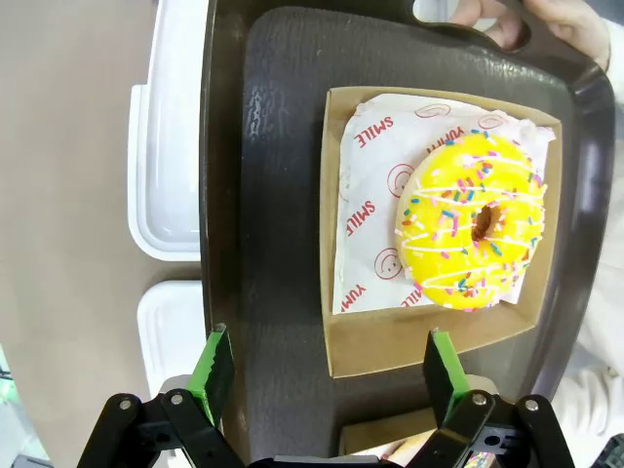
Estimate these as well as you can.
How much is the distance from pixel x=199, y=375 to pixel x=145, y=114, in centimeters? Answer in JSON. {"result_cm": 29.2}
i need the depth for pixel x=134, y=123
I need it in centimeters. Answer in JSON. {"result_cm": 30.5}
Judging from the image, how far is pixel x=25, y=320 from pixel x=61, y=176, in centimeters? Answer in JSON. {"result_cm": 20.1}
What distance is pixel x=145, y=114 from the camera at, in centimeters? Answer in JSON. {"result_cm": 30.9}
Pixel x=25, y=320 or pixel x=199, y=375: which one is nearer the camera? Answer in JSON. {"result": "pixel x=199, y=375"}
